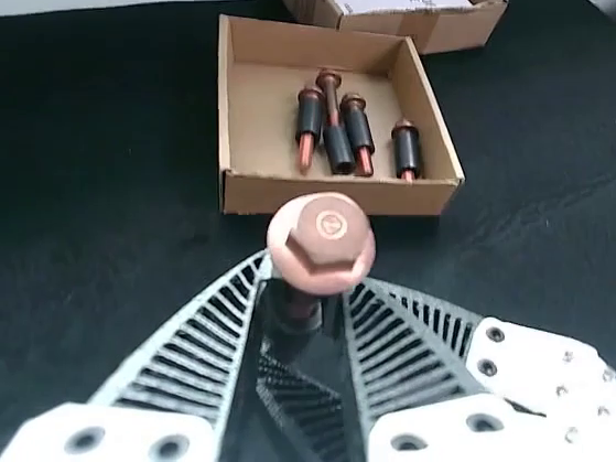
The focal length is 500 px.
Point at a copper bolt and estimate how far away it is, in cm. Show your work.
Position in the image: (320, 235)
Edges: (305, 195), (337, 292)
Span in pixels = √((337 - 305)² + (292 - 195)²) = 102 px
Real span ≈ 2.3 cm
Distance = focal length · real span / span in pixels = 500 · 2.3 / 102 = 11.3 cm
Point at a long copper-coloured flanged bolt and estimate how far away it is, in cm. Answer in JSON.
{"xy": [328, 81], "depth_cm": 41.2}
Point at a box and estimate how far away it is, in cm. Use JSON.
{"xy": [436, 31], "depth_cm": 47.6}
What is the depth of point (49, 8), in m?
0.423
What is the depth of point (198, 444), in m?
0.072
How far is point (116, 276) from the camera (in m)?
0.283
